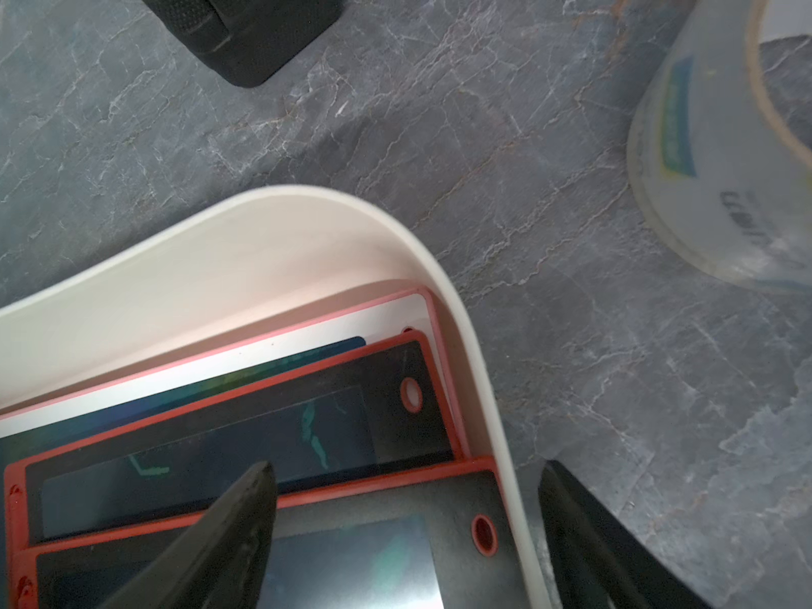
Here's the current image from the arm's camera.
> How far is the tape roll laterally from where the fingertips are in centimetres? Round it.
Right: 9cm
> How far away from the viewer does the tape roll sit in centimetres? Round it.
9cm
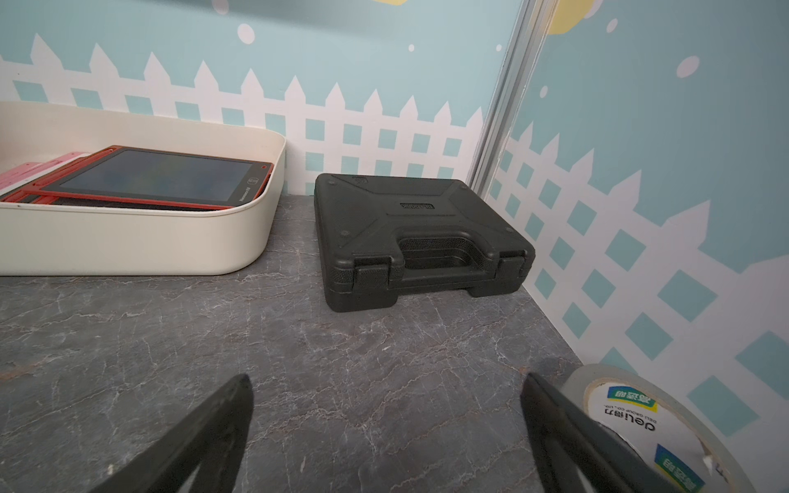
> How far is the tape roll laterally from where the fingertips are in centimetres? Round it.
Right: 19cm
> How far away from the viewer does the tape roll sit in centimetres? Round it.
21cm
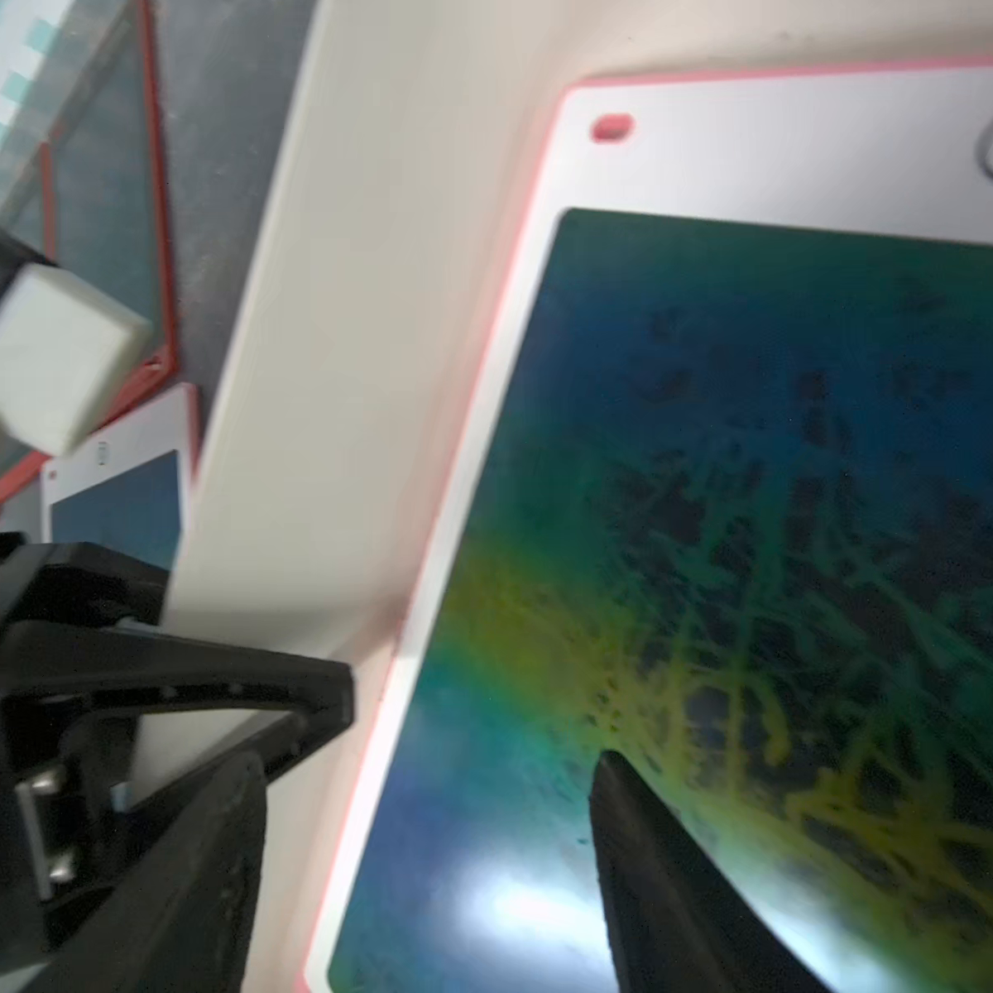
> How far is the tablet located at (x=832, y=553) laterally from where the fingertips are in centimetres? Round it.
Right: 8cm
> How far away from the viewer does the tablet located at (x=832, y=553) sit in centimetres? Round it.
11cm
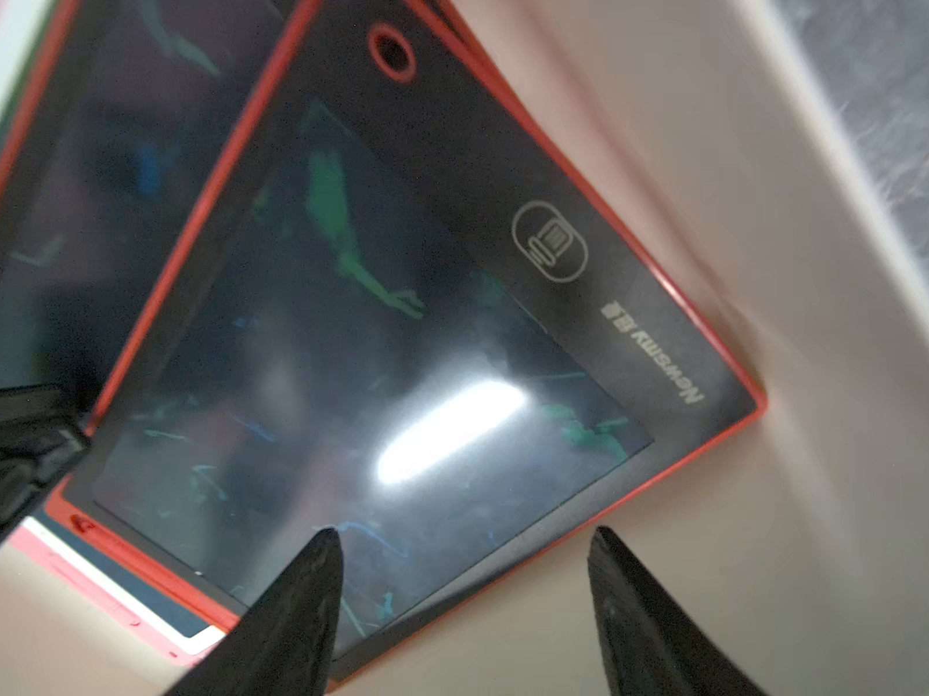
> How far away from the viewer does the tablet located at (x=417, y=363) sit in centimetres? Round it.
11cm
